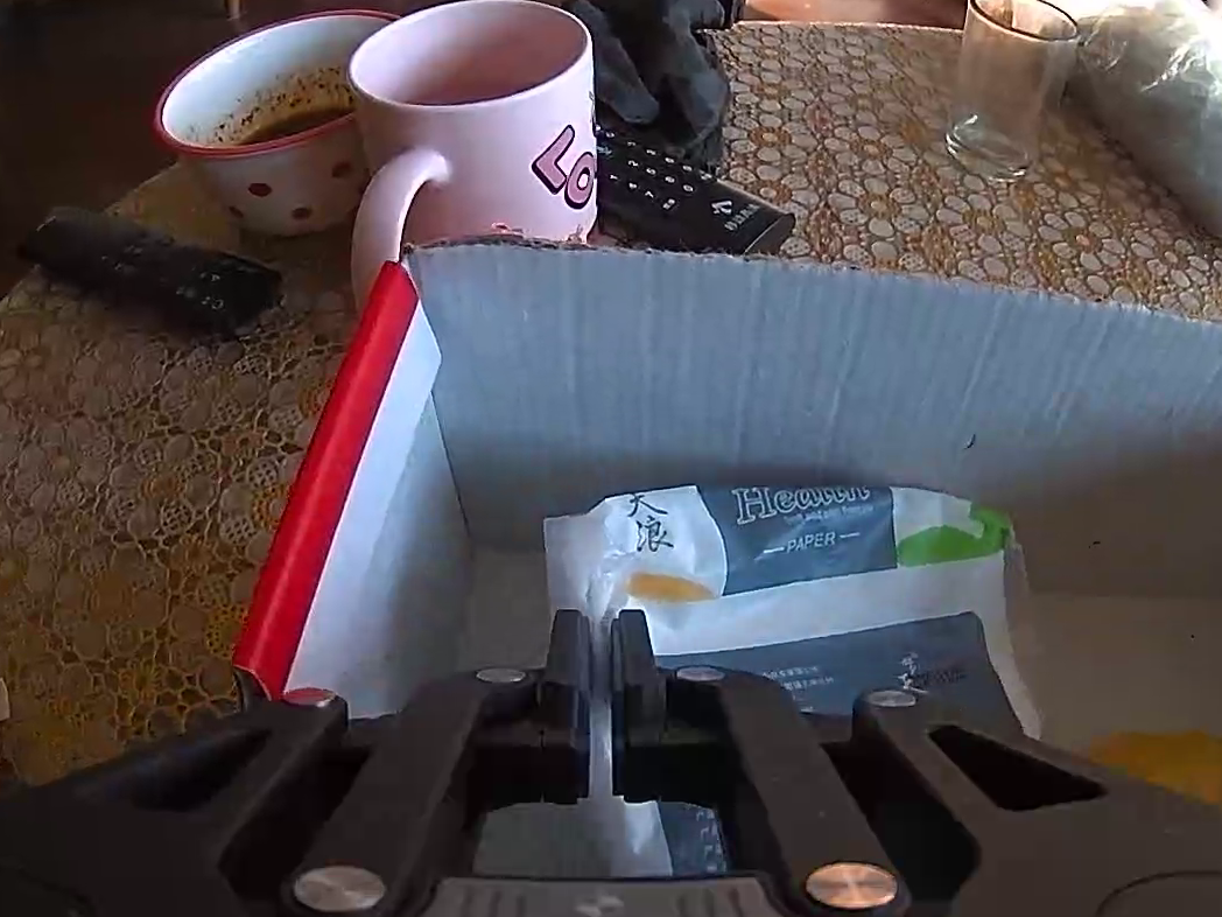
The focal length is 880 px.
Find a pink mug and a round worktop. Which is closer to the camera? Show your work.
Pink mug: at (478, 112), depth ~ 24.6 cm
Round worktop: at (58, 450), depth ~ 28.3 cm
Depths: 24.6 < 28.3
Closer: pink mug
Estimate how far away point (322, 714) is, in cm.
8.4
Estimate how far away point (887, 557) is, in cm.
18.9
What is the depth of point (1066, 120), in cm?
40.6
